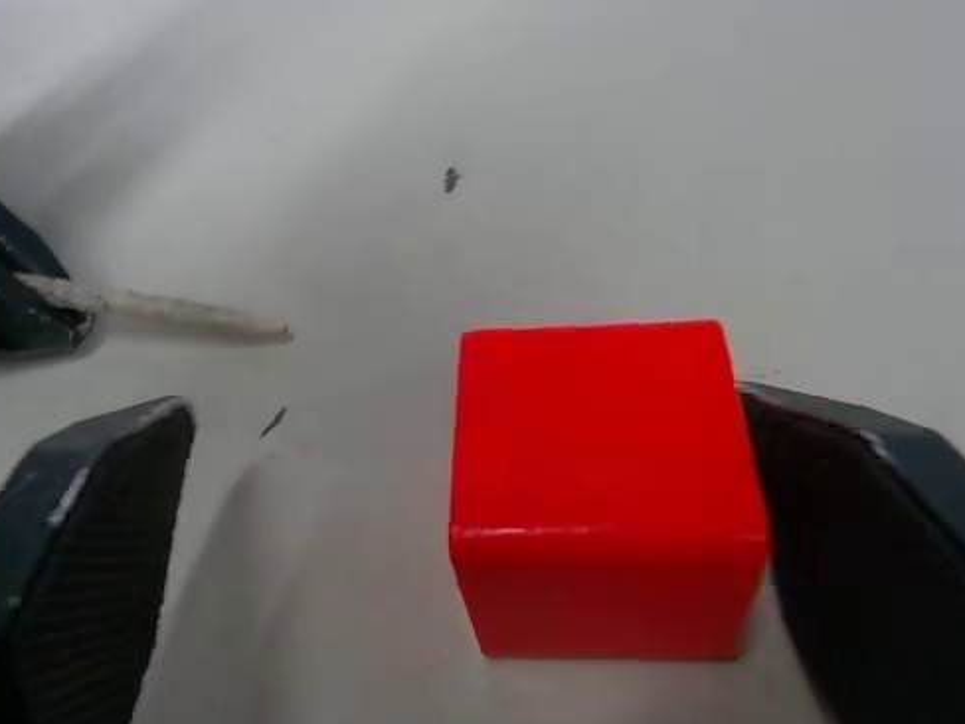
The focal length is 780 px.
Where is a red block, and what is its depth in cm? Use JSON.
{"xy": [604, 485], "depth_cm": 7.7}
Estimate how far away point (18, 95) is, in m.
0.206
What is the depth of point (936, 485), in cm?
6.5
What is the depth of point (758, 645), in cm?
8.9
